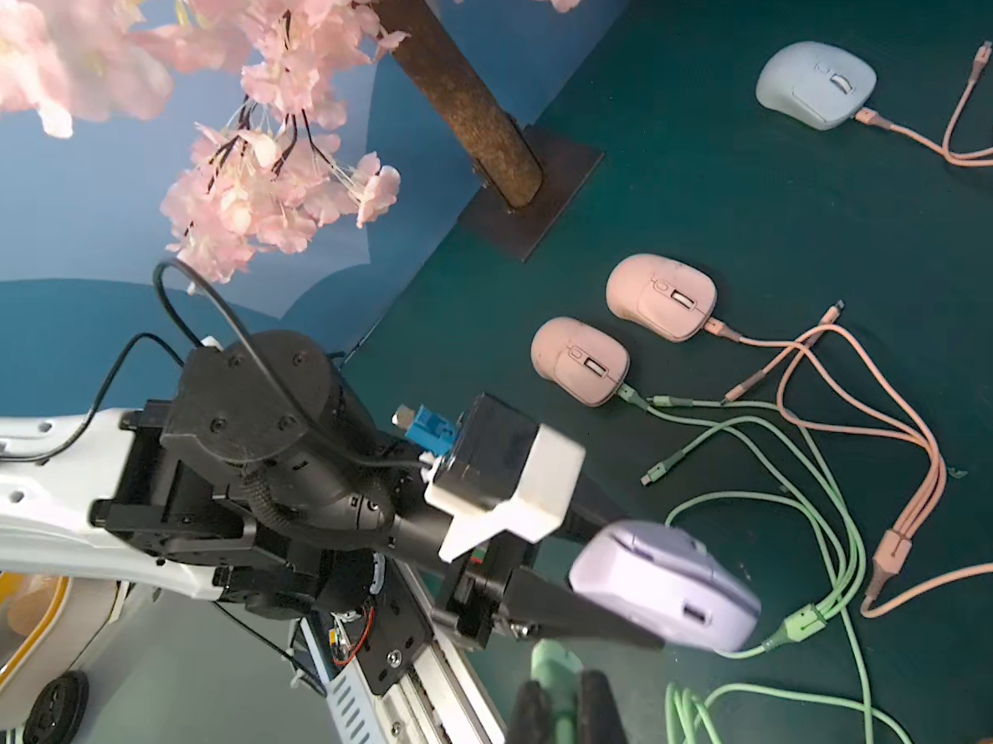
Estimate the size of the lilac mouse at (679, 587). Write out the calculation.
True span ≈ 6.6 cm
Opposite edges: (589, 541), (755, 627)
Span in the image = √((755 − 589)² + (627 − 541)²) = 187 px
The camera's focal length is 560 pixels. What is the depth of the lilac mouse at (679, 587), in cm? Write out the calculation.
Depth = focal length × true span ÷ span in the image = 560 × 6.6 ÷ 187 = 19.8 cm
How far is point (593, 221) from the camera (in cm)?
60.0
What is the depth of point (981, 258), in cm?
39.8
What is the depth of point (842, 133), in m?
0.49
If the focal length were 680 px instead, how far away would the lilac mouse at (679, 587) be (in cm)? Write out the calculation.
Depth = focal length × true span ÷ span in the image = 680 × 6.6 ÷ 187 = 24.0 cm
